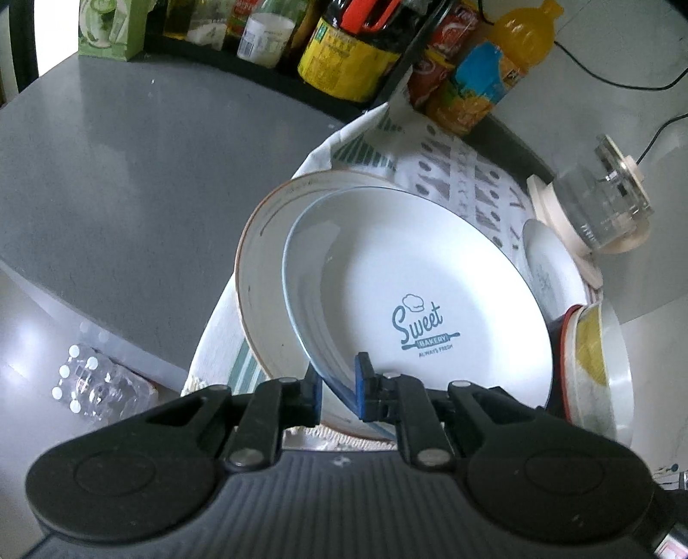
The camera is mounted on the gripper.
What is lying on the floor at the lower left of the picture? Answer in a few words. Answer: A pack of clear plastic bottles
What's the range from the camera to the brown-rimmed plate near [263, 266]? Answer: 0.178 meters
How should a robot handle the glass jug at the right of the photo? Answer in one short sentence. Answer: Grip it gently and keep it upright, since glass can break.
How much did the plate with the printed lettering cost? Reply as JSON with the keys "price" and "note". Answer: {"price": null, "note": "The photo can't show what the plate cost."}
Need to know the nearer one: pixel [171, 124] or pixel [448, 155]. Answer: pixel [171, 124]
